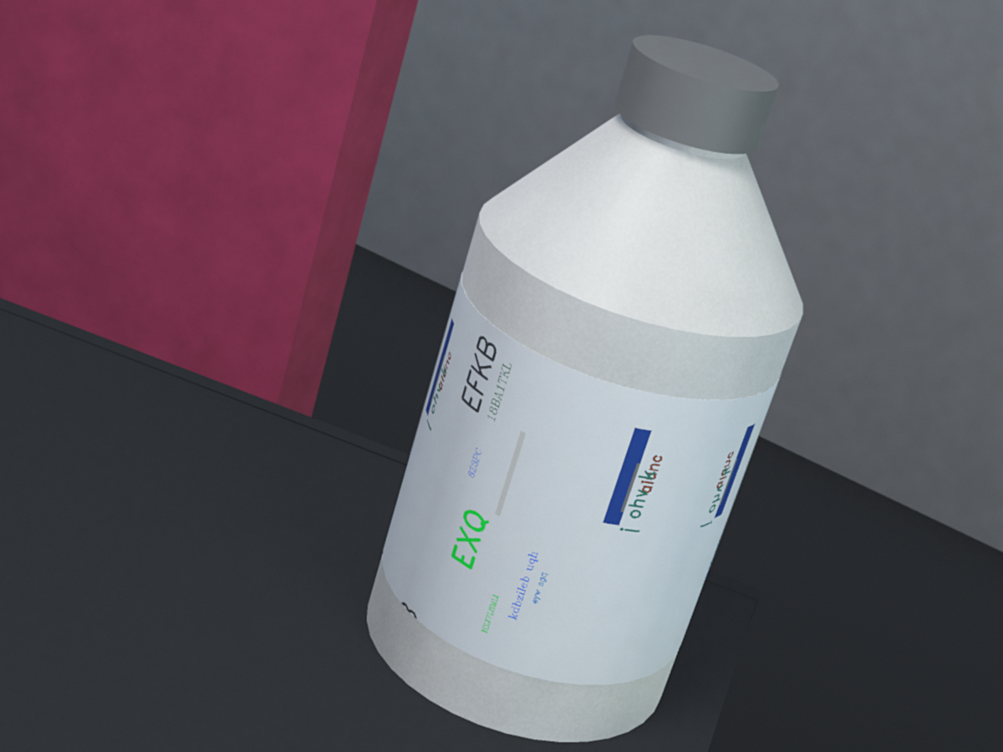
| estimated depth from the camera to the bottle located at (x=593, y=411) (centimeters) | 35.9 |
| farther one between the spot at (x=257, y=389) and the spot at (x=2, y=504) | spot at (x=257, y=389) |
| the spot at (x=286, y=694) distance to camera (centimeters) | 38.1 |
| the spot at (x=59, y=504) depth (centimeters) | 42.3 |
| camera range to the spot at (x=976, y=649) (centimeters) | 321.0 |
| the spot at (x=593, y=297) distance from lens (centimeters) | 35.2 |
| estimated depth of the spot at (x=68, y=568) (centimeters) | 40.1 |
